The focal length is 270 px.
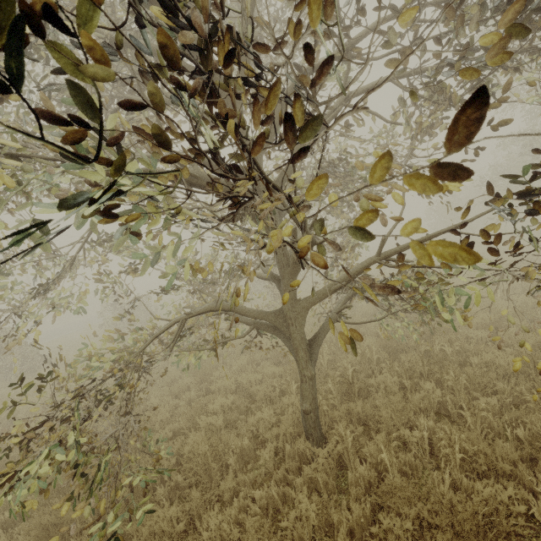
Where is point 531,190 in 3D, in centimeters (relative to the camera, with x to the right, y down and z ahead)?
(183, -56, 190)

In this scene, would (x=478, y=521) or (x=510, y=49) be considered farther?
(x=510, y=49)

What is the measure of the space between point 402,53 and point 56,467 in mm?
5346

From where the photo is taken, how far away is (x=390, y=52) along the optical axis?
321 centimetres

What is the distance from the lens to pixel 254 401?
20.3 ft

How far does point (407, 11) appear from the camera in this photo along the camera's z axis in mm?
1037

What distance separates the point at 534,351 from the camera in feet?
17.6

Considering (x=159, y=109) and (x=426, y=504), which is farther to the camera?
(x=426, y=504)

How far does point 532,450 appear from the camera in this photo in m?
3.25

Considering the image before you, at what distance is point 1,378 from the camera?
12.3m

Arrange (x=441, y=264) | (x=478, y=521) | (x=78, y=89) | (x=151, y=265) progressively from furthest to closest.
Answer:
(x=478, y=521) → (x=441, y=264) → (x=151, y=265) → (x=78, y=89)

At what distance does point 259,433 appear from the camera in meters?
5.21

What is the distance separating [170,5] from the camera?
92 cm

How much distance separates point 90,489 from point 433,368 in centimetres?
539

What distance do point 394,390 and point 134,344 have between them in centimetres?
468

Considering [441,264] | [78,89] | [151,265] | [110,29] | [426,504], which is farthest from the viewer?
[426,504]

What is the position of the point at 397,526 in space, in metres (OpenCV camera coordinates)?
(1.34, 2.70, 2.86)

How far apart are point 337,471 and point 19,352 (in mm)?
14698

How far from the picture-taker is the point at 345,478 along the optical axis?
157 inches

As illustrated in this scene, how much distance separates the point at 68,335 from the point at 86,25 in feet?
90.5

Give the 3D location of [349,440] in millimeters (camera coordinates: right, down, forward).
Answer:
(1180, 2543, 4039)

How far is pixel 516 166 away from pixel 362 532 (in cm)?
2099

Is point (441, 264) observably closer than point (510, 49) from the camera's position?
Yes
